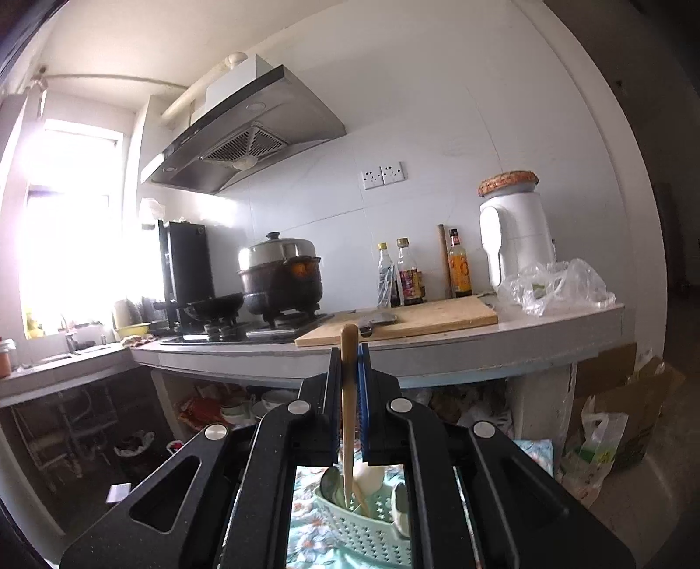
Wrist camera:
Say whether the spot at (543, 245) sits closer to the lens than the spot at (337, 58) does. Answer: yep
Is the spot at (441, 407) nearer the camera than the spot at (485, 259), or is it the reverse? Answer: the spot at (441, 407)
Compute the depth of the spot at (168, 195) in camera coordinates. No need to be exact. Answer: 1503 millimeters
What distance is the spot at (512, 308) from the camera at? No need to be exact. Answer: 522 millimeters
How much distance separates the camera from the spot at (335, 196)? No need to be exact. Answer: 1125 millimeters
